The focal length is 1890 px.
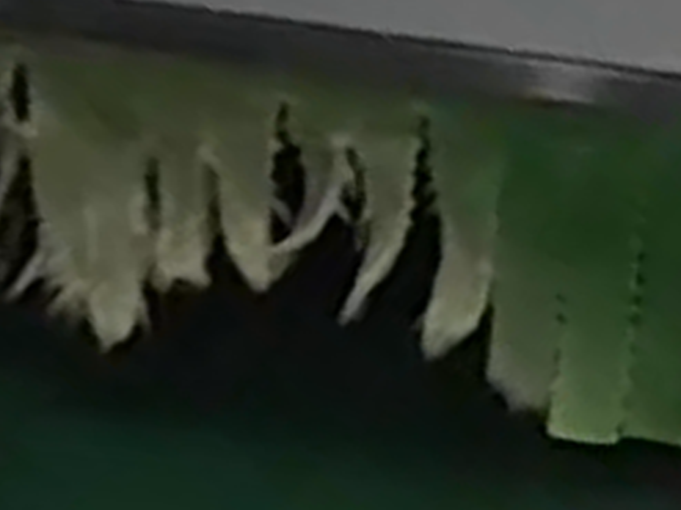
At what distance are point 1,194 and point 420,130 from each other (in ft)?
0.812

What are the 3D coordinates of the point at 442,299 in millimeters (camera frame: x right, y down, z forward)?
(56, 24, 1039)

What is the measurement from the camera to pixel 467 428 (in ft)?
3.529

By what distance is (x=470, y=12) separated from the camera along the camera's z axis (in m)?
1.544

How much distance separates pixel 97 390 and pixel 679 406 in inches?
13.15

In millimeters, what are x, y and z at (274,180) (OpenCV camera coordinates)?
(-36, -41, 1042)

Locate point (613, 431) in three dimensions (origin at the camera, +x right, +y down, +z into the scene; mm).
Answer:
(155, 100, 1073)

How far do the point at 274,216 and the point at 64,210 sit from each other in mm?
119

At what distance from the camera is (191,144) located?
1.037 m

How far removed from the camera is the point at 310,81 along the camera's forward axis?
992mm

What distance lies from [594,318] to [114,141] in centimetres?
28.2

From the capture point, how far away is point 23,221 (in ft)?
3.523

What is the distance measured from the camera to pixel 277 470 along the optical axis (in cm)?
109.6

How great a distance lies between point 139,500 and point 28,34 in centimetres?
27.2

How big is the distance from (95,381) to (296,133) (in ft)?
0.665

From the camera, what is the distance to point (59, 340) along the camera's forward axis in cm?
109.7

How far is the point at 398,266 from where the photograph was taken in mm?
1030

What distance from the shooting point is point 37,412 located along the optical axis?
1.095m
